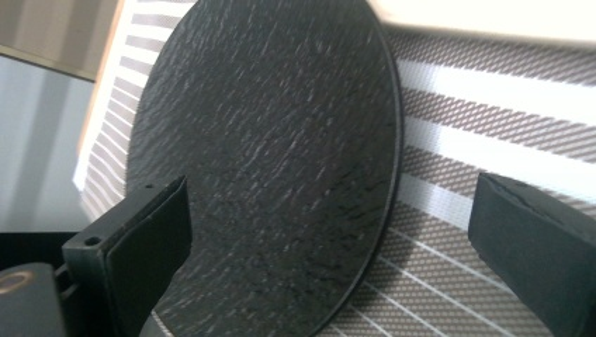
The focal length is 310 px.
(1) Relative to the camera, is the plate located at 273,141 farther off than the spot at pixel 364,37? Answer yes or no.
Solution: Yes
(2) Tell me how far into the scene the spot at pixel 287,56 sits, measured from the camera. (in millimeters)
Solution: Roughly 156 millimeters.
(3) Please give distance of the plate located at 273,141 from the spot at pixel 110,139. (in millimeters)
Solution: Just about 240 millimeters.
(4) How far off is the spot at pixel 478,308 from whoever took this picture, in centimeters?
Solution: 10.4 centimeters or so.
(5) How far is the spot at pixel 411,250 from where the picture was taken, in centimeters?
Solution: About 12.0 centimeters.
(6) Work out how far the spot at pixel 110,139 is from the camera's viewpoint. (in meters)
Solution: That's 0.315 meters.
